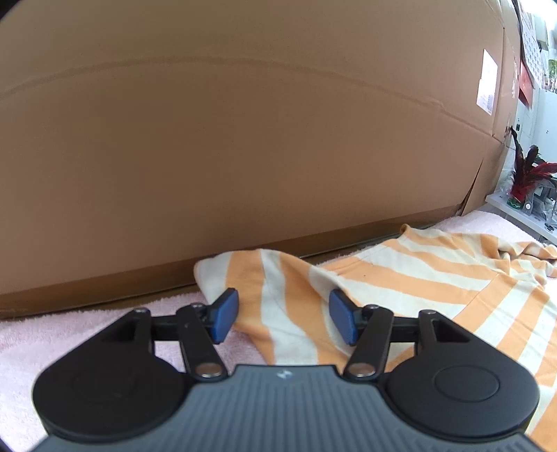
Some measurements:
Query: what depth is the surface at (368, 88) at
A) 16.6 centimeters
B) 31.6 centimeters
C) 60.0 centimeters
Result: A
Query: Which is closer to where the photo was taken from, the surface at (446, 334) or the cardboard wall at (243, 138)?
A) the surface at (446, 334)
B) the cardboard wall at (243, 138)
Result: A
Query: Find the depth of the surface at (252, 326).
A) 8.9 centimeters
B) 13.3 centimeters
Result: B
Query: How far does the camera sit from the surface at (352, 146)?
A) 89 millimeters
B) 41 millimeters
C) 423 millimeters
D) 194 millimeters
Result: D
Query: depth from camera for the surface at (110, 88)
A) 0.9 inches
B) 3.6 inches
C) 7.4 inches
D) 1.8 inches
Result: B
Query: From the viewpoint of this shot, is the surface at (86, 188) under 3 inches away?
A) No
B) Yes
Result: A
